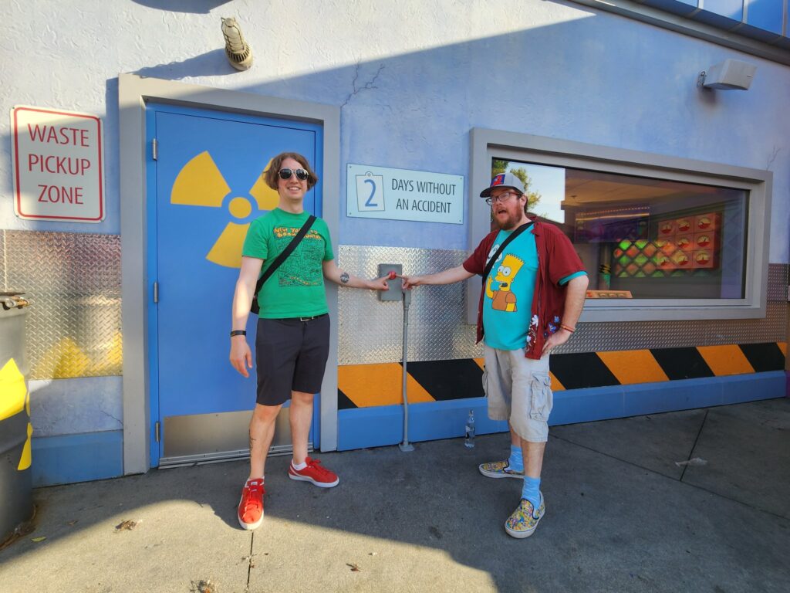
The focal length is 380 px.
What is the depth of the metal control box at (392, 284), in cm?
293.4
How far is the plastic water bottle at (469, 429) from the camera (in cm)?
309.8
